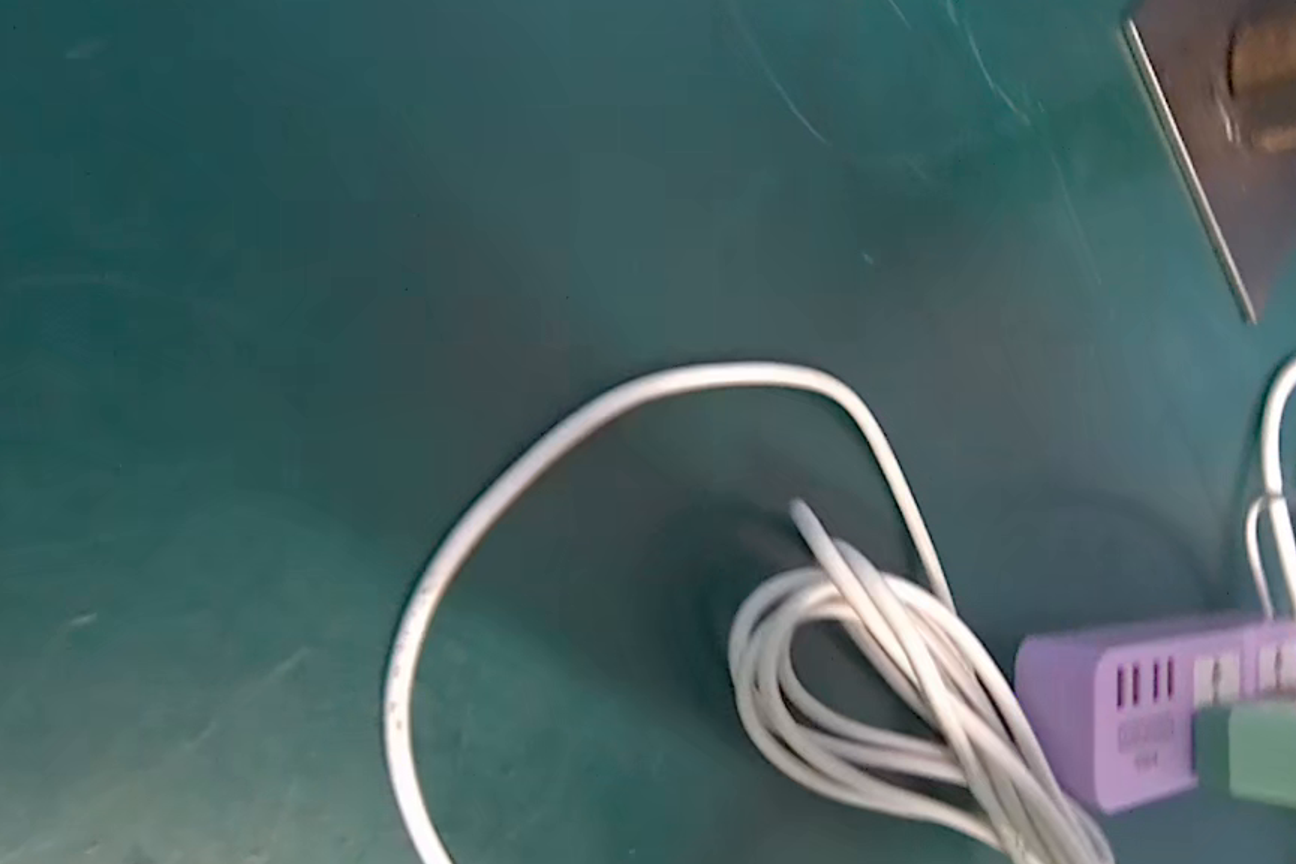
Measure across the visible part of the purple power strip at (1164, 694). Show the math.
True span ≈ 5.4 cm
Edges: (1156, 622), (1177, 793)
Apparent span = √((1177 - 1156)² + (793 - 622)²) = 172 px
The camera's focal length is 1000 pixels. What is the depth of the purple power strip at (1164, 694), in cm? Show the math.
Distance = focal length · true span / apparent span = 1000 · 5.4 / 172 = 31.4 cm
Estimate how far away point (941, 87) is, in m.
0.32
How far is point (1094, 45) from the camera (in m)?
0.37
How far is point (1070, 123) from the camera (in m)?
0.36
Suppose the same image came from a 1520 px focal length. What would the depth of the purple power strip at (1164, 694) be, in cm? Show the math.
Distance = focal length · true span / apparent span = 1520 · 5.4 / 172 = 47.7 cm
